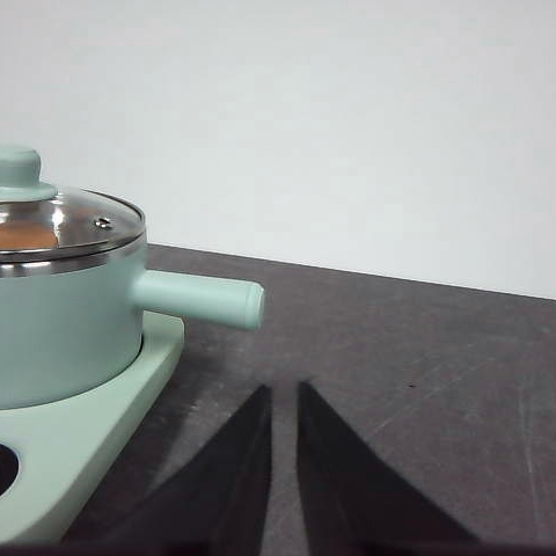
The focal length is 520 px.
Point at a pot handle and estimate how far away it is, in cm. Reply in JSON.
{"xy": [198, 299], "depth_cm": 32.4}
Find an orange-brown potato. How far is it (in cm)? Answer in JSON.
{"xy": [13, 238], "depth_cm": 27.7}
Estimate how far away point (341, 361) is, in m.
0.50
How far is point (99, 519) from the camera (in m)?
0.30
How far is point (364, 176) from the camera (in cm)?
70.8
